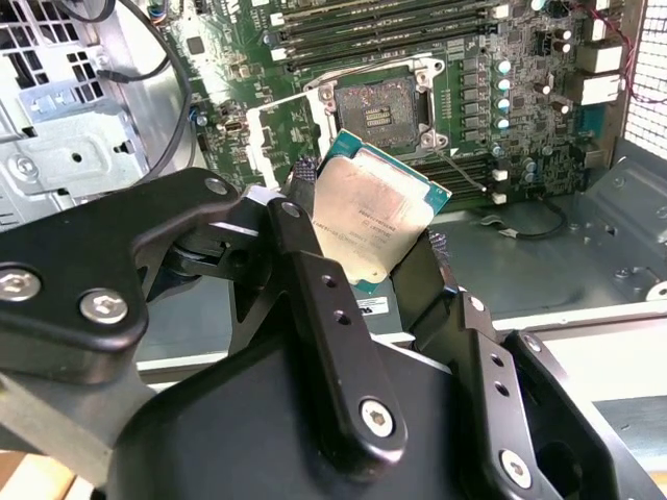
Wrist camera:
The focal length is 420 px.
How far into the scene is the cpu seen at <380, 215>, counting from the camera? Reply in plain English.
The cpu seen at <380, 215> sits about 143mm away.
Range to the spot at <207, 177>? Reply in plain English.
Close to 105mm.
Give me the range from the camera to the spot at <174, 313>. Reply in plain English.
It's 308mm away.
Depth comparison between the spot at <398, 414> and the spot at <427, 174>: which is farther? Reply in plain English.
The spot at <427, 174> is further away.
